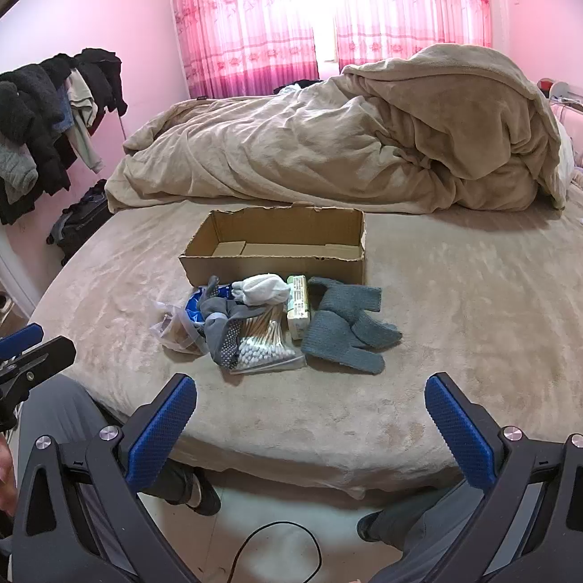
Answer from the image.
1. When the blue packet located at (193, 309) is dragged toward the photo's centre, which side of it leads, right or left?
A. right
B. left
A.
2. Which border of the image, right or left, is farther from the blue packet located at (193, 309)?
A. left
B. right
B.
